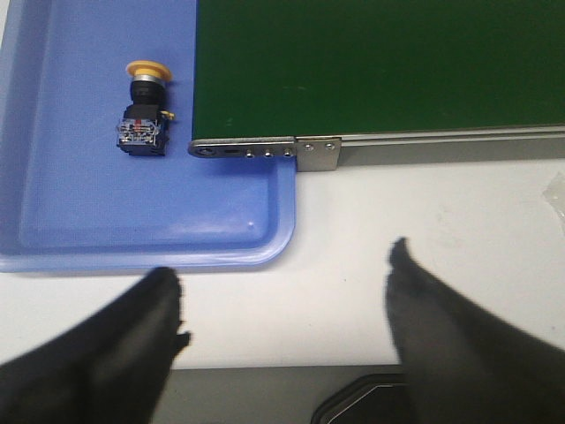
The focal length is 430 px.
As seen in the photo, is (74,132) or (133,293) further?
(74,132)

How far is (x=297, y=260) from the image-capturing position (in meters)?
0.36

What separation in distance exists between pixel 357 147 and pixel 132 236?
0.20m

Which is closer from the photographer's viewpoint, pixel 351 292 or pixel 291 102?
pixel 291 102

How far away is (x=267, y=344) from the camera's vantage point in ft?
1.11

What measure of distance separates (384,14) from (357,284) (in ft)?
0.70

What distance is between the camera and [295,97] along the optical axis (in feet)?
1.07

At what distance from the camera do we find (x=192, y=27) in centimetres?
42.2

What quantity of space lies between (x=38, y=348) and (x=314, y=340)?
28.6 centimetres

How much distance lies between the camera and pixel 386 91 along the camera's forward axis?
0.32 metres

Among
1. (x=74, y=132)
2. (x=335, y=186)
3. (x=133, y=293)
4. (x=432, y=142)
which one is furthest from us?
(x=74, y=132)

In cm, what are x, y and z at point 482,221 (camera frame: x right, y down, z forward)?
(16.3, 2.4, 35.7)

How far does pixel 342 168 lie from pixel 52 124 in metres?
0.27

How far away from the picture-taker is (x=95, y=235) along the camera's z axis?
1.221 feet

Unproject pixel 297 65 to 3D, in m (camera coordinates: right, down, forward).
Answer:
(0.011, -0.097, 0.332)

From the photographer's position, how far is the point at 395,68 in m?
0.33

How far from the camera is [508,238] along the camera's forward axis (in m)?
0.35

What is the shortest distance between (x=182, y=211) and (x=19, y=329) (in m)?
0.16

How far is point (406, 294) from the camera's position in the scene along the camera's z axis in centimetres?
10.7

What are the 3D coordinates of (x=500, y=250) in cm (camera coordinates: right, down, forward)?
(17.4, 4.7, 35.0)

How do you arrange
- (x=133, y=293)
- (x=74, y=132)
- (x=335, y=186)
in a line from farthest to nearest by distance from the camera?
1. (x=74, y=132)
2. (x=335, y=186)
3. (x=133, y=293)

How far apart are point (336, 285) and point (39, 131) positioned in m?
0.30

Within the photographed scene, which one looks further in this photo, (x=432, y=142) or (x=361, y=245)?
(x=361, y=245)
